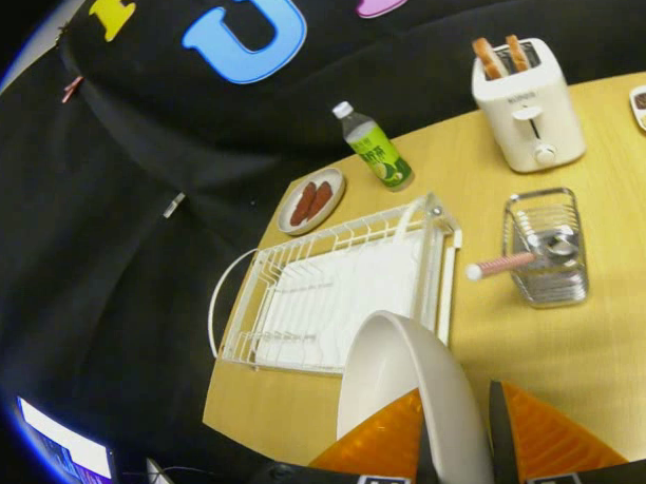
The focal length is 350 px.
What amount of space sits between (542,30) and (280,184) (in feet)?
2.78

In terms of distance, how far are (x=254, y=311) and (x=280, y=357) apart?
0.565 feet

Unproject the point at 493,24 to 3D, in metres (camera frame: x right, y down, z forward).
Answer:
(0.279, -0.516, 0.508)

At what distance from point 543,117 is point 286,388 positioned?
573mm

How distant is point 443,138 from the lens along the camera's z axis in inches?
25.13

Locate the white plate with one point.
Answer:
(409,374)

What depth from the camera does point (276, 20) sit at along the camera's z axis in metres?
0.63

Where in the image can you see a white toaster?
(529, 112)

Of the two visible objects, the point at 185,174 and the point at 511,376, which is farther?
the point at 185,174

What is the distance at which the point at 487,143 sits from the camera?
0.54 m

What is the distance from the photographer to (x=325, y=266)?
1.987ft

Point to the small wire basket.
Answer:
(547, 248)

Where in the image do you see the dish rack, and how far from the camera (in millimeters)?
(339, 285), 546 millimeters

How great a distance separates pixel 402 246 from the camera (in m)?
0.50

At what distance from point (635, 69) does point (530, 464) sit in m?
0.88

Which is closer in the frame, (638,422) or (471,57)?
(638,422)

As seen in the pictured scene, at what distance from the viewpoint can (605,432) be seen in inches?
6.95

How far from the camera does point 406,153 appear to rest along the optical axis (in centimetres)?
69.3

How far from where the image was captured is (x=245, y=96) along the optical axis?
822mm

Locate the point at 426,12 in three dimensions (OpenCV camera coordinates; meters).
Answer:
(0.143, -0.535, 0.535)

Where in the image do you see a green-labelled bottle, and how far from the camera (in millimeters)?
(374, 146), 541 millimeters

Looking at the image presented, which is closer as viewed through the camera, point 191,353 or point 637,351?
point 637,351
